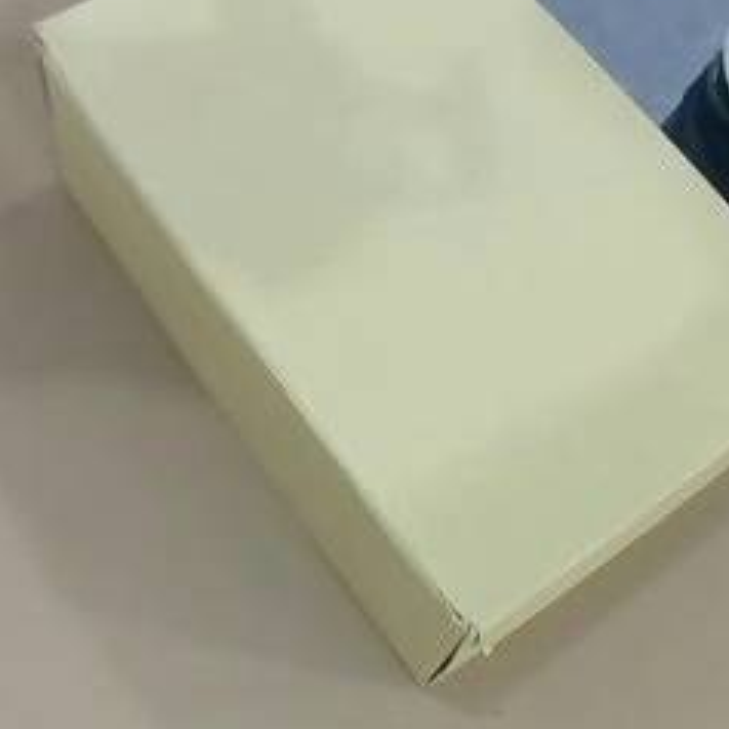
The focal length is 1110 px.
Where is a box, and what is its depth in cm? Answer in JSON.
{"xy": [475, 312], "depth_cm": 44.1}
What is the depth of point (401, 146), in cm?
46.9
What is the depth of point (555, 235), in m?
0.461
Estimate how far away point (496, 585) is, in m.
0.398
